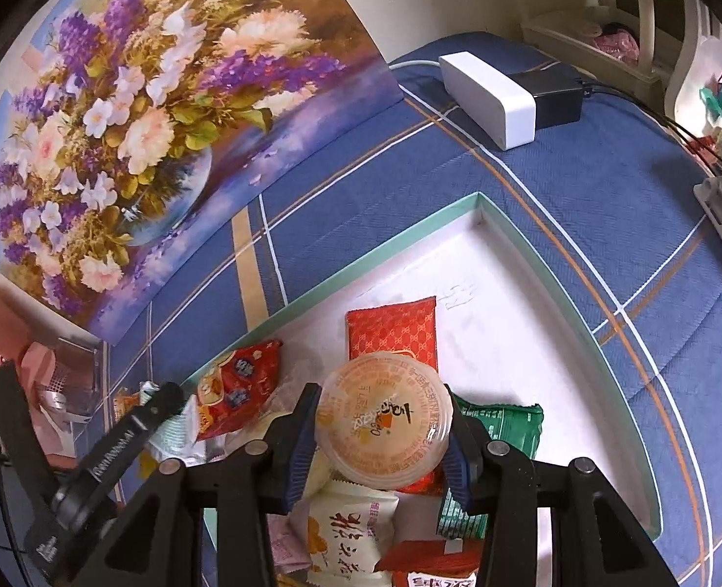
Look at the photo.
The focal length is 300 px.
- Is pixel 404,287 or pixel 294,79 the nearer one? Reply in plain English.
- The nearer one is pixel 404,287.
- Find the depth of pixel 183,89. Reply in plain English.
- It's 8.0 inches away.
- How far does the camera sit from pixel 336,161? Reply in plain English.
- The depth is 10.9 inches.
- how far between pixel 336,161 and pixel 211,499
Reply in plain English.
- Best guess: 11.3 inches.
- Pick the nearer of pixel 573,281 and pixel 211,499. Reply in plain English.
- Going with pixel 211,499.
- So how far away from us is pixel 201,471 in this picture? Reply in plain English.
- Looks like 2.6 inches.
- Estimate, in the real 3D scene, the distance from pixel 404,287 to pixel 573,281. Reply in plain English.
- About 4.4 inches, straight-line.
